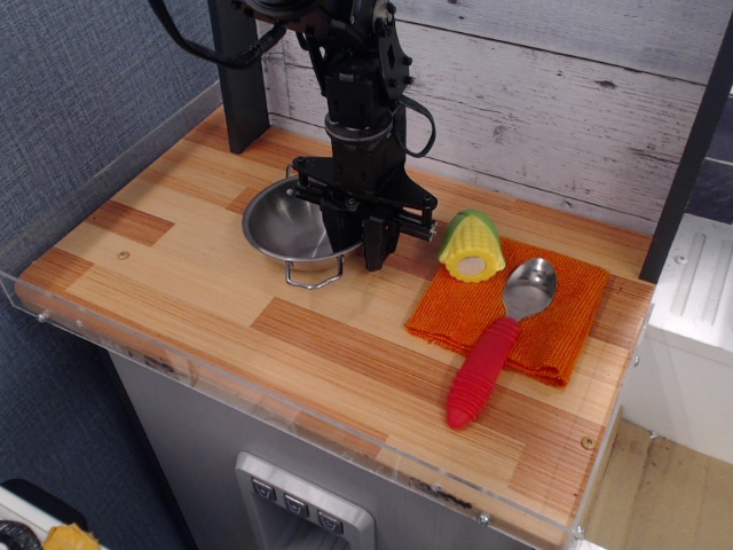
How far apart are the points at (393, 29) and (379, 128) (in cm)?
5.7
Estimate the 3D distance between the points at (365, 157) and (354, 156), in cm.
0.8
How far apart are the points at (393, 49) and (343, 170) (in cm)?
8.2
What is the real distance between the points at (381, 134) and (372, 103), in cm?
2.1
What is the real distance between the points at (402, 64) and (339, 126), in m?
0.050
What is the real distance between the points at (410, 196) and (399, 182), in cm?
1.6
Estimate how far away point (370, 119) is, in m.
0.394
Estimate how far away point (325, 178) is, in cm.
44.5
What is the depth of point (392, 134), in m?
0.428
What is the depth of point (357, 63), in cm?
38.8
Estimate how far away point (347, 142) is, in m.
0.399
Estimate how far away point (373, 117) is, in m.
0.396
